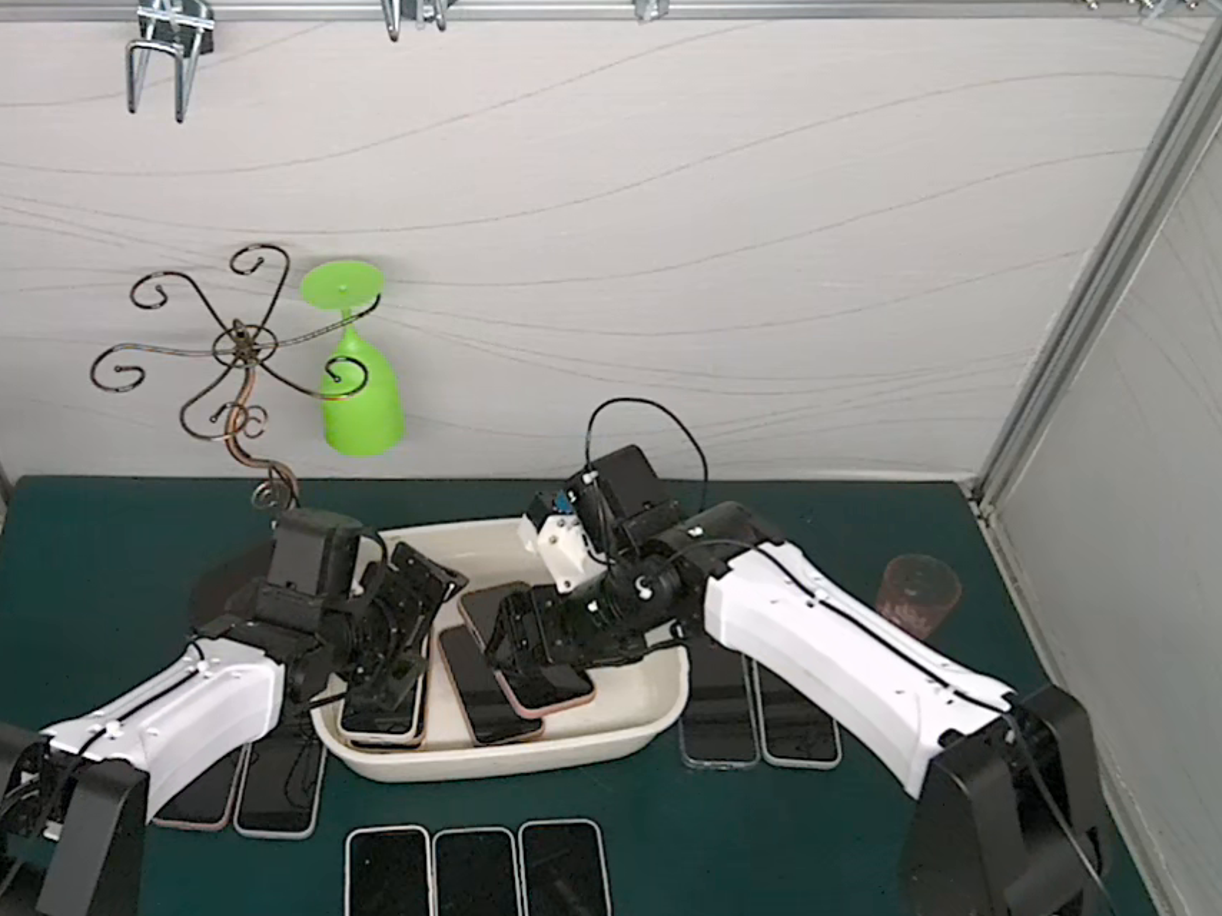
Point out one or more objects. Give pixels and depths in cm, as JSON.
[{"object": "green plastic goblet", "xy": [362, 411], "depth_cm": 101.5}, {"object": "black wire cup stand", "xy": [222, 407], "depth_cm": 84.3}]
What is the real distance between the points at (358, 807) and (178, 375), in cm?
42.0
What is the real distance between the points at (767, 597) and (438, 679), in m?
0.493
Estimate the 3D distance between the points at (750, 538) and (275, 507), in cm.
52.8
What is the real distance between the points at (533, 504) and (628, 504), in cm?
14.4
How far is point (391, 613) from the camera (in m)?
0.852
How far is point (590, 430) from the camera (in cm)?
72.9
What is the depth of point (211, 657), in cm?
65.6
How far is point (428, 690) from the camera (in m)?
1.035
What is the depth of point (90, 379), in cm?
87.2
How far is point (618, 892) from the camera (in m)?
0.912
